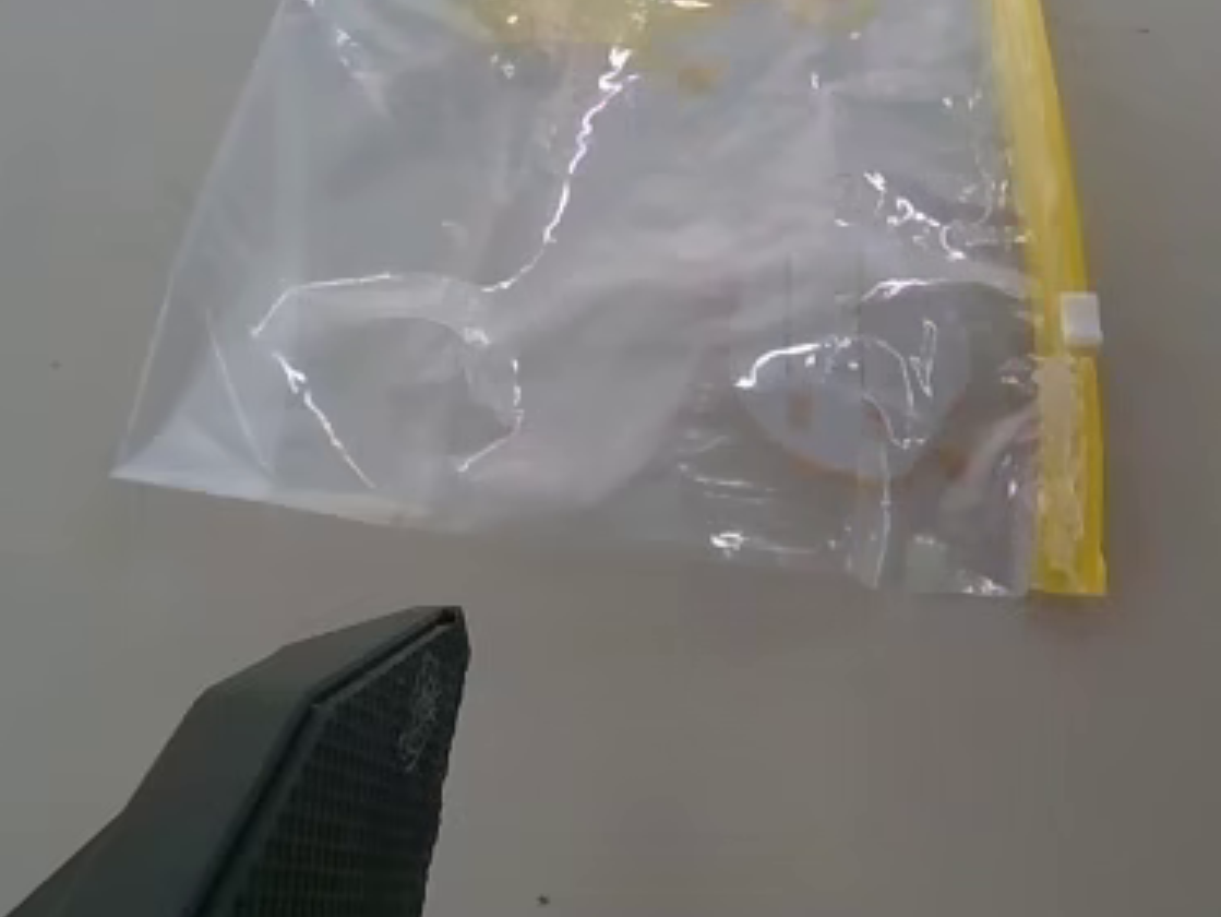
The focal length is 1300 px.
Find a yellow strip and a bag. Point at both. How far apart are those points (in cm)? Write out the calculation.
Yellow strip: at (1068, 401), depth ~ 20.0 cm
Bag: at (639, 211), depth ~ 22.1 cm
Difference in the image plane ~ 7.7 cm
Depth difference = 22.1 - 20.0 = 2.1 cm
Straight-line distance = sqrt(difference in the image plane**2 + depth difference**2) = sqrt(7.7**2 + 2.1**2) = 8.0 cm
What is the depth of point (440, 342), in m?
0.20
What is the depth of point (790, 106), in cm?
24.1
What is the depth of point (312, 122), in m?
0.23
